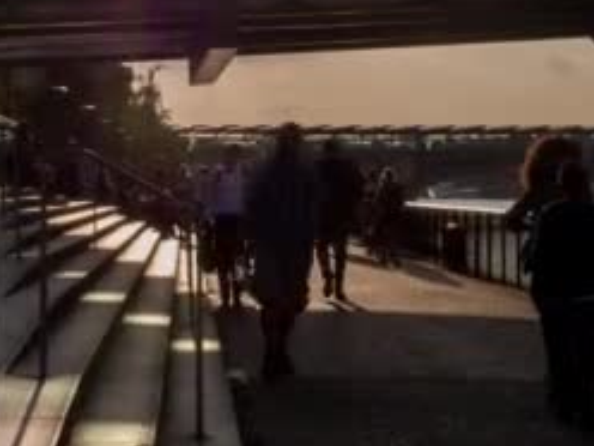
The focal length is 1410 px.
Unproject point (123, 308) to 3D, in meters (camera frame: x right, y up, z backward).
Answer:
(-1.36, -0.67, -11.08)

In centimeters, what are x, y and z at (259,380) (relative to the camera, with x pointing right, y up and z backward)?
(-28, -117, -1062)

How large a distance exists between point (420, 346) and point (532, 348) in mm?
1058

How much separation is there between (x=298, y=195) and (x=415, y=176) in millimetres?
67733

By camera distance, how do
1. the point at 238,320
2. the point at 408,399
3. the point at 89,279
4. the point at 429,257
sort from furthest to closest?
the point at 429,257 > the point at 238,320 > the point at 89,279 > the point at 408,399

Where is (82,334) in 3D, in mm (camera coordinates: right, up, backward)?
(-1385, -723, -9087)

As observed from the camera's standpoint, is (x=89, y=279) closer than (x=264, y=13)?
Yes

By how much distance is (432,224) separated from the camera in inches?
1060

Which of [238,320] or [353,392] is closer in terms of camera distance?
[353,392]

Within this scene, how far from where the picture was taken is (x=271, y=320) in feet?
34.7

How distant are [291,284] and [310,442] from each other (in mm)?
2387

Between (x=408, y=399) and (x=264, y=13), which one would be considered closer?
(x=408, y=399)

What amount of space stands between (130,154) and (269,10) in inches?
1684

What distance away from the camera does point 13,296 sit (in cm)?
1001

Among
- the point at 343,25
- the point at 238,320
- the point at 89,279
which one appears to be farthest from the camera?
the point at 343,25

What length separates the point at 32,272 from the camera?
11.1 m

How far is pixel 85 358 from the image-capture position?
810 cm

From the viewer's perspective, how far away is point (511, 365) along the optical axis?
473 inches

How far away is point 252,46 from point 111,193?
932cm

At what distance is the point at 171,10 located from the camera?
30.4 m

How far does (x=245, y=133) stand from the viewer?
7594cm

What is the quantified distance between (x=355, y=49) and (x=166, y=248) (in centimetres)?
1964

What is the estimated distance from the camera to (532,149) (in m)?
10.1
